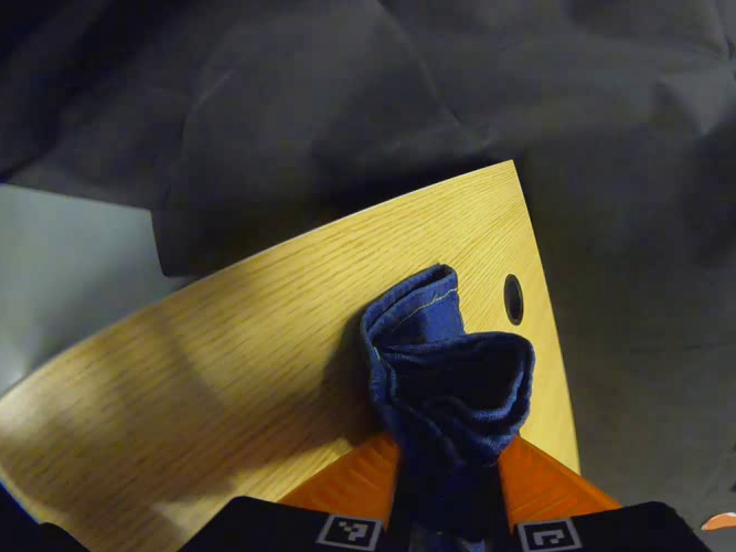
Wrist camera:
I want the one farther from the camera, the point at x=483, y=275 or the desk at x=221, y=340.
The point at x=483, y=275.
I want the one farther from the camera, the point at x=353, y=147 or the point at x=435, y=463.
The point at x=353, y=147.
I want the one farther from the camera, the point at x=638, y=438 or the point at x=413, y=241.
The point at x=638, y=438.
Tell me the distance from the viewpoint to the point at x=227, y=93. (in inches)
15.3 inches.
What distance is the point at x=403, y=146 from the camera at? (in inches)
16.8 inches.
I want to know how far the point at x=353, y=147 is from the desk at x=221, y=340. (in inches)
15.4 inches.
